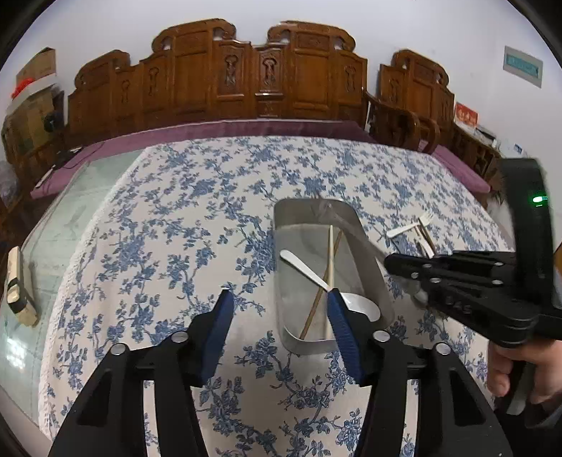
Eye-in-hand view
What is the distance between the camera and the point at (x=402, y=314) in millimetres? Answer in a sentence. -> The z-distance from the camera to the point at (x=402, y=314) is 250 mm.
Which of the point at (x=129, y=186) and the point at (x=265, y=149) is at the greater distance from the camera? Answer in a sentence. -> Of the point at (x=129, y=186) and the point at (x=265, y=149), the camera is farther from the point at (x=265, y=149).
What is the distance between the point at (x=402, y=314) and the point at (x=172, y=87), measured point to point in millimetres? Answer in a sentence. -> In the real scene, the point at (x=402, y=314) and the point at (x=172, y=87) are separated by 1455 mm, point to point.
